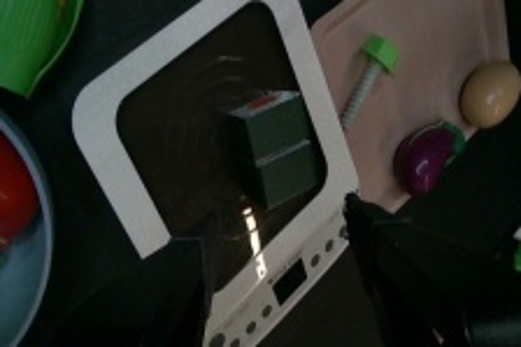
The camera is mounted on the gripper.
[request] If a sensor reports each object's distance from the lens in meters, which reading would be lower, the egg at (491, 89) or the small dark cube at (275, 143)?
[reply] the small dark cube
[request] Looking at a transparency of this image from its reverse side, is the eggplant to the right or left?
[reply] left
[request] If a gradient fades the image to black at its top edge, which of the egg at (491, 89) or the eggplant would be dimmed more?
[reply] the egg
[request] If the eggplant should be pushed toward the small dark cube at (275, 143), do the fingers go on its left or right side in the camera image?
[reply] right
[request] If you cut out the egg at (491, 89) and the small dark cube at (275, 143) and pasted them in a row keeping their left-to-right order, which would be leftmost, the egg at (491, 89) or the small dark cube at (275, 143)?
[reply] the small dark cube
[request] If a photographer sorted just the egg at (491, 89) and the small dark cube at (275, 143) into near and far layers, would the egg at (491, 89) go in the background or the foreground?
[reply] the background
